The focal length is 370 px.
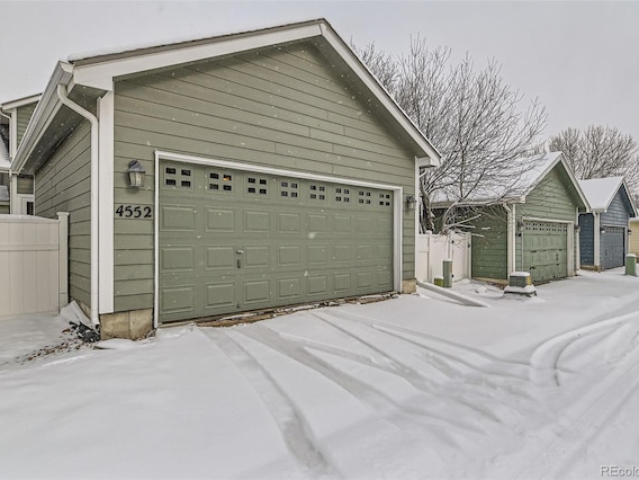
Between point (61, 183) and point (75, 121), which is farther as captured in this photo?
point (61, 183)

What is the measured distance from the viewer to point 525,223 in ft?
39.0

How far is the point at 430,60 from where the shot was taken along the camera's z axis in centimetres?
1210

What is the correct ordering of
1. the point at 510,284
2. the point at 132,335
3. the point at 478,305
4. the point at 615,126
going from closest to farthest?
the point at 132,335, the point at 478,305, the point at 510,284, the point at 615,126

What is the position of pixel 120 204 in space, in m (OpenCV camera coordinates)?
(-2.41, -0.43, 4.40)

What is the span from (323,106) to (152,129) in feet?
10.1

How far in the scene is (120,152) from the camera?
4.41 meters

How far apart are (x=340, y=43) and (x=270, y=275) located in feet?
13.7

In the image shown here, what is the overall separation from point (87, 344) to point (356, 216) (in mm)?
4801

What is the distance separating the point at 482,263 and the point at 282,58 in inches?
361

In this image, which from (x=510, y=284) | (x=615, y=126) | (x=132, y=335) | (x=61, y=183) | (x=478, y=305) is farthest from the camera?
(x=615, y=126)

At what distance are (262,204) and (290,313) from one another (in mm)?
1806

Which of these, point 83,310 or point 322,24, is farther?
point 322,24

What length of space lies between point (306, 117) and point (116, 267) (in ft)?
12.5

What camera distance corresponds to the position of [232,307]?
543 cm

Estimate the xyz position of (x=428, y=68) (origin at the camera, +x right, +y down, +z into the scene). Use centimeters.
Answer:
(355, -563, 1211)

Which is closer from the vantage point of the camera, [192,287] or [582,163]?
[192,287]

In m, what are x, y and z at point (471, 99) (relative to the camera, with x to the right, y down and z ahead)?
(4.80, -4.41, 11.66)

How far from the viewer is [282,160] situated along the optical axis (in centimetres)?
595

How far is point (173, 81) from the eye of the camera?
4.84 m

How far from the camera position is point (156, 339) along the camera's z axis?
14.3 feet

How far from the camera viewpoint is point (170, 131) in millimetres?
4796

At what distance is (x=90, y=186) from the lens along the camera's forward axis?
439 cm
